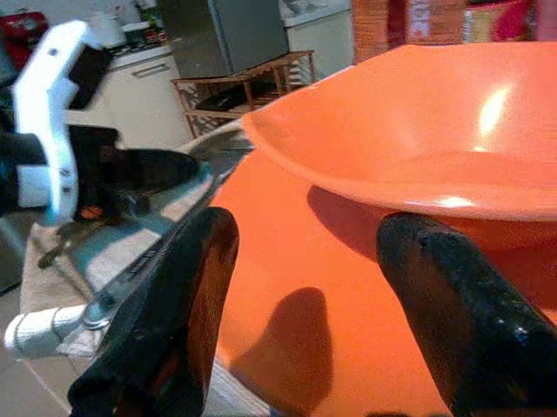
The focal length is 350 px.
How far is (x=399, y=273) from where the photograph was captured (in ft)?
0.294

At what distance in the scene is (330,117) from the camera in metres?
0.212

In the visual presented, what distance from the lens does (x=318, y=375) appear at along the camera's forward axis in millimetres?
102

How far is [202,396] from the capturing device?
6.8cm

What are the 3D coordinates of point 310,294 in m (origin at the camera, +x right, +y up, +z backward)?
(0.012, -0.034, -0.132)

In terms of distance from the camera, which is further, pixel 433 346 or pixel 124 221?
pixel 124 221

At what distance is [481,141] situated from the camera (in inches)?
8.21

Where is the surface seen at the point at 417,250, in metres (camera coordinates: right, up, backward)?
(0.030, -0.010, -0.077)

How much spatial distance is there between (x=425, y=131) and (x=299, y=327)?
0.516 ft

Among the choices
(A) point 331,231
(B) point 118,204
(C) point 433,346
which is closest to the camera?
(C) point 433,346

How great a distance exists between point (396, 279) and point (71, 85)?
0.693ft

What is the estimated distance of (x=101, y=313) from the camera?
17.7cm

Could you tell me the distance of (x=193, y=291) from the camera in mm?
67

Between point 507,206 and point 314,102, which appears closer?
point 507,206

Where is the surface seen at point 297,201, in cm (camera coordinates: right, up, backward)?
(1.0, 0.2, -19.7)

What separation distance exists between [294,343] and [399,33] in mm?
406

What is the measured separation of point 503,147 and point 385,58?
0.290ft

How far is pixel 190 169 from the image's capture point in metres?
0.279

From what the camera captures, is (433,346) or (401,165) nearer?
(433,346)

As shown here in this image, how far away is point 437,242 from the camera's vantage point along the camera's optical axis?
7.3 cm

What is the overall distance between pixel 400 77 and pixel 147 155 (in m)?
0.182

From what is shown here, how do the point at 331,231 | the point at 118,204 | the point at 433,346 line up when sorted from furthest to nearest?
1. the point at 118,204
2. the point at 331,231
3. the point at 433,346

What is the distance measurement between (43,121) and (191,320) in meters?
0.192
